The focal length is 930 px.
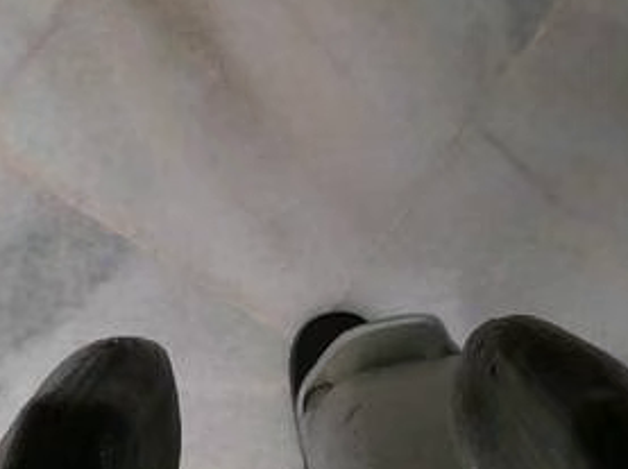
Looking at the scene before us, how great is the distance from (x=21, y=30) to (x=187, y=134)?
0.139 m

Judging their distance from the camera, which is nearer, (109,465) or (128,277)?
(109,465)

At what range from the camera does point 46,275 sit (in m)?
0.634

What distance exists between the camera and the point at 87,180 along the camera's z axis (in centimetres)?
64.0

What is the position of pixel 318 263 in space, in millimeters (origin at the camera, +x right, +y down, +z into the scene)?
(2, 21, 639)

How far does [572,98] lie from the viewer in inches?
25.62

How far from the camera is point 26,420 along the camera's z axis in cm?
7.4

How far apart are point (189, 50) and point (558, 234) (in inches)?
11.15

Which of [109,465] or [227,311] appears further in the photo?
[227,311]

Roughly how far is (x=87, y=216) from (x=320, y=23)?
0.209 metres

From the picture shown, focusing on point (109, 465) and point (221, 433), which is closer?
point (109, 465)

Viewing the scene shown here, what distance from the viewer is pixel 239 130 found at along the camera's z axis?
64.5 centimetres

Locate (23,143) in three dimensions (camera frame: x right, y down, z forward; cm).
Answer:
(-20.4, -6.3, 64.2)

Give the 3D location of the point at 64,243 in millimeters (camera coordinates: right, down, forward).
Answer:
(-174, 7, 636)

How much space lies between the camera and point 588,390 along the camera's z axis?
0.078 metres

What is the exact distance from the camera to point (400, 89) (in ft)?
2.131

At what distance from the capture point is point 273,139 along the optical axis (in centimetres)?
64.5

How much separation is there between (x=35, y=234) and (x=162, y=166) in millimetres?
101

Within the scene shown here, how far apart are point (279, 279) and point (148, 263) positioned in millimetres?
92

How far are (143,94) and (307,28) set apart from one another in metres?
0.122

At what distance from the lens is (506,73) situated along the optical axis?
65.1 centimetres
